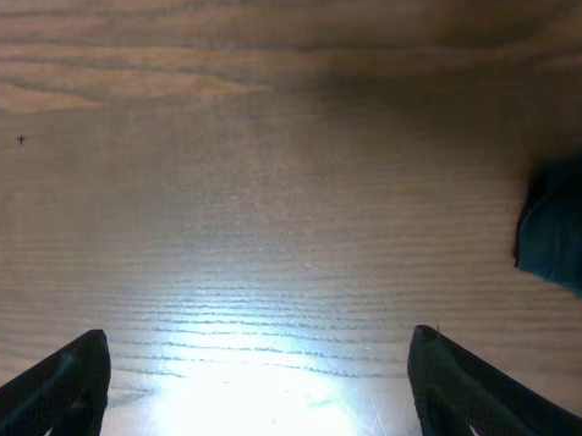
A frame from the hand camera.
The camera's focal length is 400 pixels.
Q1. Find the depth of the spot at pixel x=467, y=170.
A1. 222 mm.

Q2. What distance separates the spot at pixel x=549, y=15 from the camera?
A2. 217 mm.

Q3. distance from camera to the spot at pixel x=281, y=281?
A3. 229 mm.

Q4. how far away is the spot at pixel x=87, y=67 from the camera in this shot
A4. 230 mm.

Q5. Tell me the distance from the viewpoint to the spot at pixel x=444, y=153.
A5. 222 mm.

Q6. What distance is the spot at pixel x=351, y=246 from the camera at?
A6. 227 mm.

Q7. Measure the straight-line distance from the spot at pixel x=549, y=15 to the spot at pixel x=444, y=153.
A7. 87 mm.

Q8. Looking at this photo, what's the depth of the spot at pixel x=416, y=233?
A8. 224 mm.

